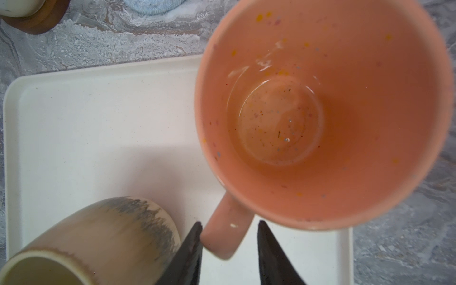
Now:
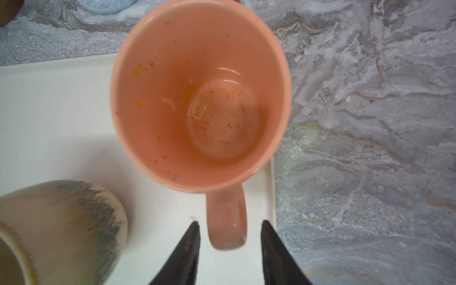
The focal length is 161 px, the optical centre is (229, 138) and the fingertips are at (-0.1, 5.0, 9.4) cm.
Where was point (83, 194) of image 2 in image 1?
[144, 217]
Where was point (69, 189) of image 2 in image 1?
[130, 212]
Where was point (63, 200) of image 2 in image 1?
[128, 227]
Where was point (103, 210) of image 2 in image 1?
[164, 234]
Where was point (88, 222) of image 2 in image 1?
[154, 251]
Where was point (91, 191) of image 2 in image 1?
[150, 212]
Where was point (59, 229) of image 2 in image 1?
[130, 263]
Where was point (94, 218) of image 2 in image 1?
[158, 245]
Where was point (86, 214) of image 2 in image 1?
[151, 241]
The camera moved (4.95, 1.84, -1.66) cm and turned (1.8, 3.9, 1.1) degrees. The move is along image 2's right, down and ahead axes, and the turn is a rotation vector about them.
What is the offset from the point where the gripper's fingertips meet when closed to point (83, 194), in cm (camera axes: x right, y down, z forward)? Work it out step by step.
Match in image 1: (144, 217)
Lens distortion: small
Without the rotation = (144, 217) rotated by (-1.8, -3.9, -1.1) degrees = (130, 229)
Parallax in x = 130 − 83 = 47 px
Pixels from centre = 130 − 229 = -99 px
Depth = (focal length × move right − pixels from centre × move ahead) ÷ parallax = (161 × 4.95 − (-99) × (-1.66)) ÷ 47 = (796.95 − 164.34) ÷ 47 = 632.61 ÷ 47 = 13.5 cm
Right of the camera ≈ -12.3 cm
Down from the camera ≈ 4.4 cm
From the fingertips = (right, down, depth) − fingertips = (-12.3, 4.4, 13.5) − (-0.1, 5.0, 9.4) = (-12.2, -0.6, 4.1) cm
Is that point where the fingertips would close? no
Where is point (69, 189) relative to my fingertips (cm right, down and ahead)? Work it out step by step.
Match in image 1: (130, 212)
Lens distortion: small
Without the rotation = (130, 212) rotated by (-1.8, -3.9, -1.1) degrees = (114, 224)
Parallax in x = 114 − 69 = 45 px
Pixels from centre = 114 − 229 = -115 px
Depth = (focal length × move right − pixels from centre × move ahead) ÷ parallax = (161 × 4.95 − (-115) × (-1.66)) ÷ 45 = (796.95 − 190.9) ÷ 45 = 606.05 ÷ 45 = 13.5 cm
Right of the camera ≈ -13.5 cm
Down from the camera ≈ 4.0 cm
From the fingertips = (right, down, depth) − fingertips = (-13.5, 4.0, 13.5) − (-0.1, 5.0, 9.4) = (-13.4, -1.0, 4.1) cm
Is that point where the fingertips would close? no
